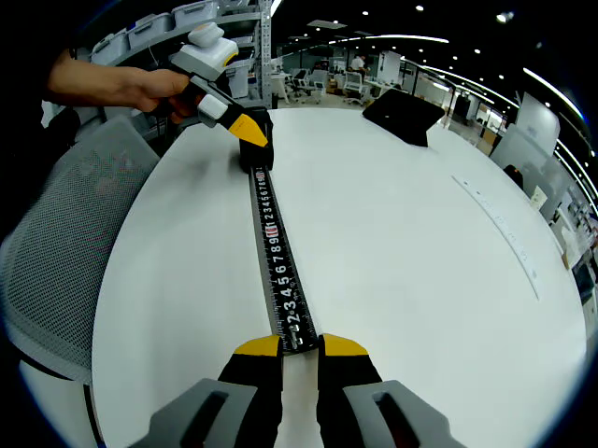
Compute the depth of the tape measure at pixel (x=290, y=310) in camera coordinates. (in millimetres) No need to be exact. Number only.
122

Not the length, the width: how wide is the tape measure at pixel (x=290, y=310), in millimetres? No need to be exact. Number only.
27

